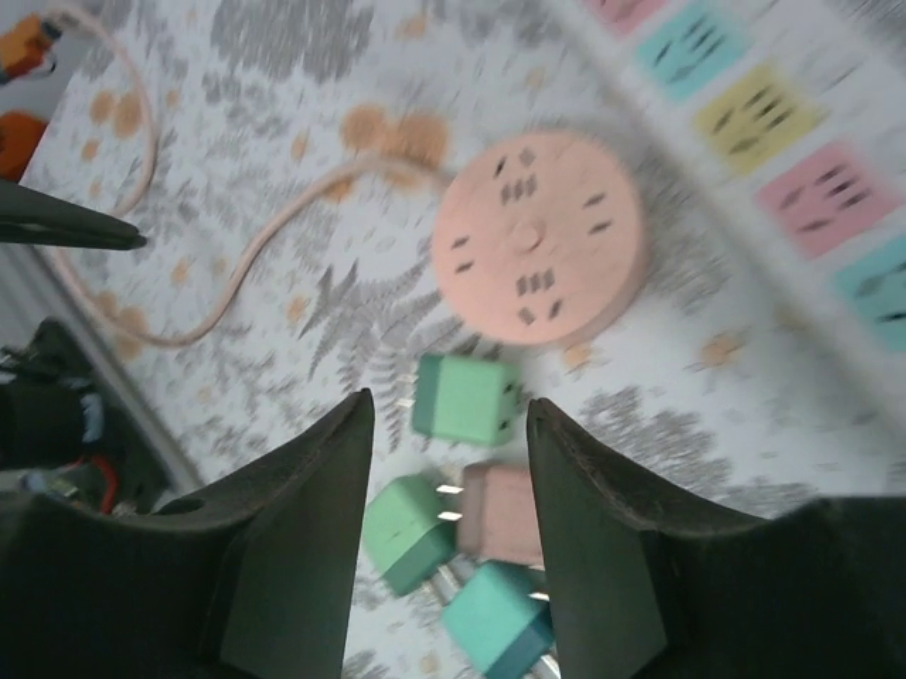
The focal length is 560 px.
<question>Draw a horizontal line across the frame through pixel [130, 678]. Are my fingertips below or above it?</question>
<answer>above</answer>
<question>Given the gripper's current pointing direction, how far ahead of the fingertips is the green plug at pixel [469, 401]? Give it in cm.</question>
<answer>6.5 centimeters</answer>
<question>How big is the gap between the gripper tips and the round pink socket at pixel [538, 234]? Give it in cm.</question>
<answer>12.8 centimeters</answer>
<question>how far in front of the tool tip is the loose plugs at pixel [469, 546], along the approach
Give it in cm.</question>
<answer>1.0 centimeters</answer>
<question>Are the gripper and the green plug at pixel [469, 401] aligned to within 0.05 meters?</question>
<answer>no</answer>
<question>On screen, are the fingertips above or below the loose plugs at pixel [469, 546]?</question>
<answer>above</answer>
